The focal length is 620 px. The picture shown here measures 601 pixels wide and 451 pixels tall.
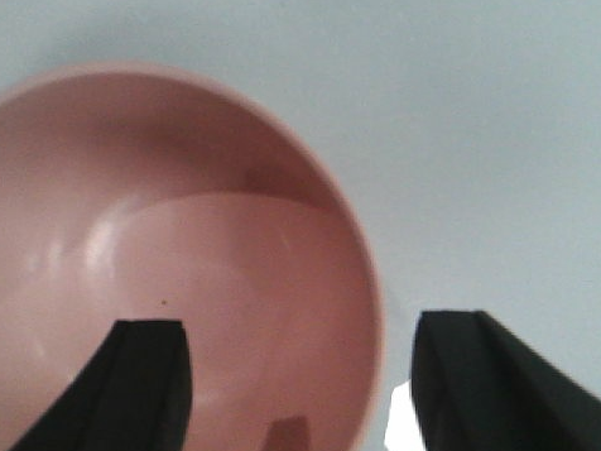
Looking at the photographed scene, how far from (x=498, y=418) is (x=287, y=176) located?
0.116 m

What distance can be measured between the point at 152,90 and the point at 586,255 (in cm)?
14.6

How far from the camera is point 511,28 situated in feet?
0.641

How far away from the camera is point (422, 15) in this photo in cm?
19.8

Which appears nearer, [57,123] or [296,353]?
[57,123]

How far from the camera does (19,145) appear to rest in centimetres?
18.6

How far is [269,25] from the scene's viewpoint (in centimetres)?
20.6

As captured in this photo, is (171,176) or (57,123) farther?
(171,176)

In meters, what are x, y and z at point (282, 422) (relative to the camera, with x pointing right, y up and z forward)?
(-0.006, -0.062, 0.199)

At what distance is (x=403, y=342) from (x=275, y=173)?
7.3 cm

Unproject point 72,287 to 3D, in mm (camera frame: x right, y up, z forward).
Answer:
(-78, -21, 213)

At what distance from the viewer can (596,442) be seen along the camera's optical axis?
3.26 inches

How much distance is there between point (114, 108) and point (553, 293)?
0.151 m

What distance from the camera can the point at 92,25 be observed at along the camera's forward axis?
211mm

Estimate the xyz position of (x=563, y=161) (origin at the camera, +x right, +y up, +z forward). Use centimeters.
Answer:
(8.4, 2.1, 20.0)

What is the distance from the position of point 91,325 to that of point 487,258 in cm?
13.6

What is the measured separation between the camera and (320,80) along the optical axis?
20.7 cm

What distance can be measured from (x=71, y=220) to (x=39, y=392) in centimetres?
5.6

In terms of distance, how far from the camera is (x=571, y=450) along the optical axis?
0.085 metres

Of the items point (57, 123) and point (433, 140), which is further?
point (433, 140)

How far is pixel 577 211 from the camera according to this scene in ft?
0.662
